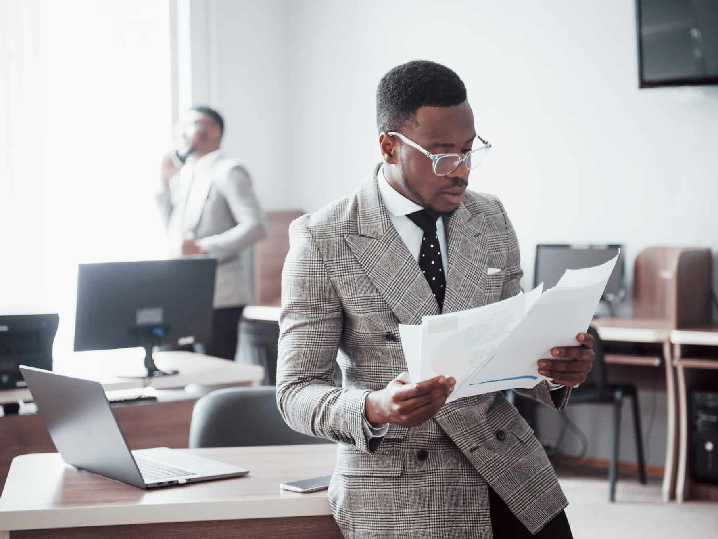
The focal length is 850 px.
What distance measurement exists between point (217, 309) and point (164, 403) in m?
1.18

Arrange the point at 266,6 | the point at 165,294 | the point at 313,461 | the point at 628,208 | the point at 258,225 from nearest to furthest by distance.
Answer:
the point at 313,461 < the point at 165,294 < the point at 258,225 < the point at 628,208 < the point at 266,6

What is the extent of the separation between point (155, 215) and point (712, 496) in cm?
345

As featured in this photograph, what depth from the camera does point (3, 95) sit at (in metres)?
4.41

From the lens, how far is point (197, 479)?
164 cm

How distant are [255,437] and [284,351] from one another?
67 cm

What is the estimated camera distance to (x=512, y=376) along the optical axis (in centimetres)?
136

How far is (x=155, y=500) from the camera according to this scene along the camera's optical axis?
59.4 inches

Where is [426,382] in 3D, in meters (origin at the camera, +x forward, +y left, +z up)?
(1.21, -0.10, -0.16)

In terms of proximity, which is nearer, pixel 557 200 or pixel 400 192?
pixel 400 192

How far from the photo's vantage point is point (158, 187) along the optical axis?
16.2 feet

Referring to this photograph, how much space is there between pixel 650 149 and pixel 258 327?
2.54 m

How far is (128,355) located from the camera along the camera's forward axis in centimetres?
341

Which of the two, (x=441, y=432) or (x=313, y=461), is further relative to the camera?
(x=313, y=461)

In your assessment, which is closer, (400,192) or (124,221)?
(400,192)

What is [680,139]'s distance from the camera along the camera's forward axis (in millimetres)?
4587

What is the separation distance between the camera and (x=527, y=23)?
5.03 m

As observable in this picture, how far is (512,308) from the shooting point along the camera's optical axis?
130 centimetres

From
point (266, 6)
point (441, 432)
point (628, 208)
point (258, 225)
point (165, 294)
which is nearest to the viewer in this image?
point (441, 432)

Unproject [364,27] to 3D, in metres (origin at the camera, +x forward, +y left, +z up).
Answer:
(5.72, -0.04, 1.62)

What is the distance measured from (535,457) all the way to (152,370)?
1749 mm

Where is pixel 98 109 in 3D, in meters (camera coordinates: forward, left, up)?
(4.86, 1.49, 0.92)

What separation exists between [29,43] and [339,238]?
361 cm
